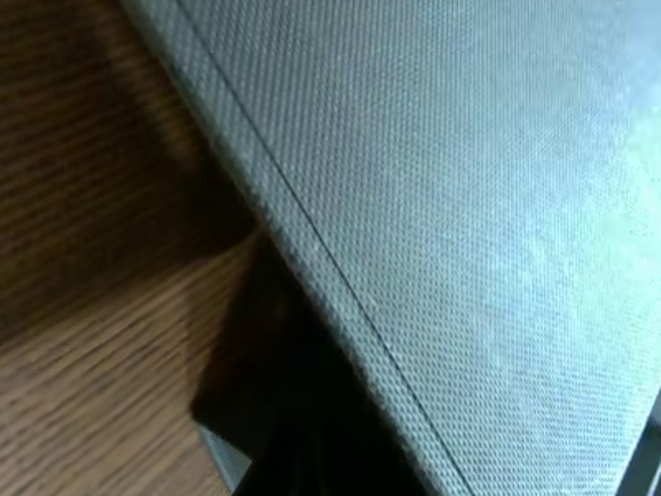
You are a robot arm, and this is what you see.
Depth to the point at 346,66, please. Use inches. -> The camera is 2.9 inches from the point at 346,66.
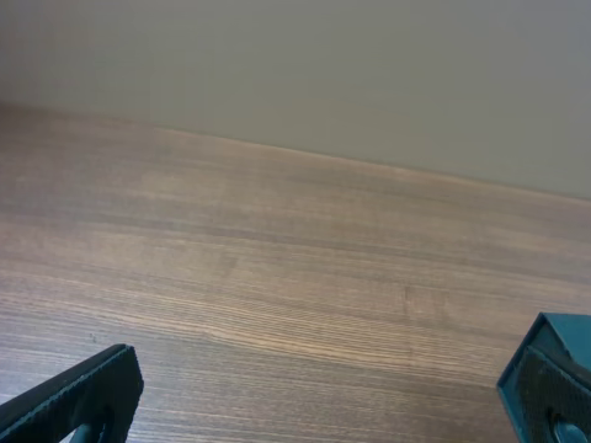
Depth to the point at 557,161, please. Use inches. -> The camera is 22.6 inches from the point at 557,161.
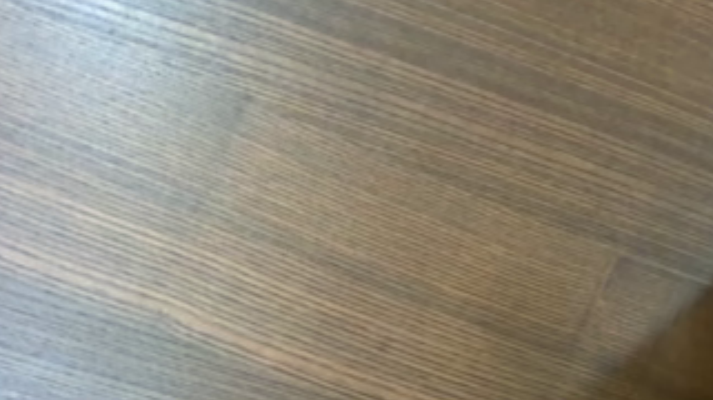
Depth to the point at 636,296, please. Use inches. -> The camera is 11.6 inches from the point at 636,296.
